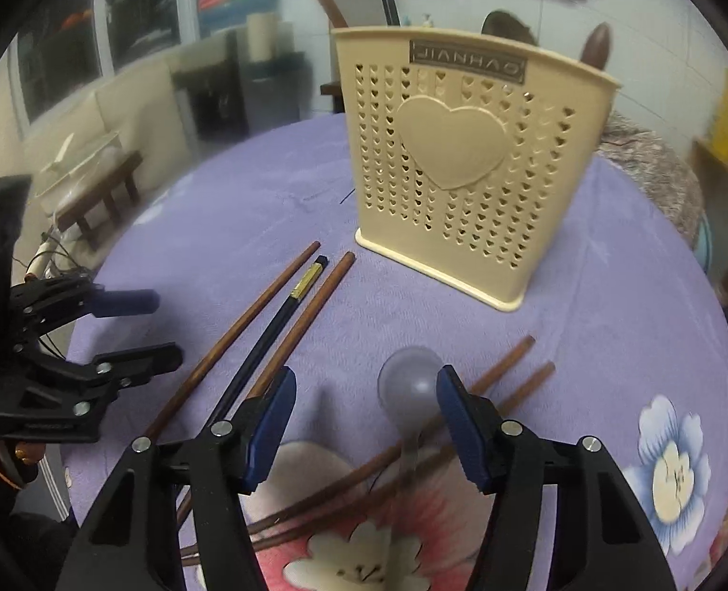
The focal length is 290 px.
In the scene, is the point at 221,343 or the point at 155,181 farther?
the point at 155,181

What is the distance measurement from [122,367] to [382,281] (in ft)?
0.54

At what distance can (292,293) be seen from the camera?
184mm

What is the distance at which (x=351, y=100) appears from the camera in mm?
134

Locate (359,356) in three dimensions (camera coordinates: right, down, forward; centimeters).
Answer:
(-0.2, 3.4, 16.1)

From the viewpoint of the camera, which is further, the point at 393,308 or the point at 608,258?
the point at 608,258

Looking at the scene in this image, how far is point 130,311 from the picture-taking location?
15.4cm

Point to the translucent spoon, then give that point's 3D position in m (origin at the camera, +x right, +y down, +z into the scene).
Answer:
[409, 385], at (0.024, 0.048, 0.149)

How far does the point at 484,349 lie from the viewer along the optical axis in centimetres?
16.0

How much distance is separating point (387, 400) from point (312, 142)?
1.125ft

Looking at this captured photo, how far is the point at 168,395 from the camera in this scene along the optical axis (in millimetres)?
144

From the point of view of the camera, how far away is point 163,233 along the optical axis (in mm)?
246

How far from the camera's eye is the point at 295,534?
10.0cm

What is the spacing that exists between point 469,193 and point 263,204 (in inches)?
7.81

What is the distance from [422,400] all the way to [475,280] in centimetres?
8.4

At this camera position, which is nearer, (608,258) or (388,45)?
(388,45)

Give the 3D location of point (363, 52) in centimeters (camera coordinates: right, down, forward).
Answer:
(-0.1, -11.9, 10.7)

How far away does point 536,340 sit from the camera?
16.0 centimetres
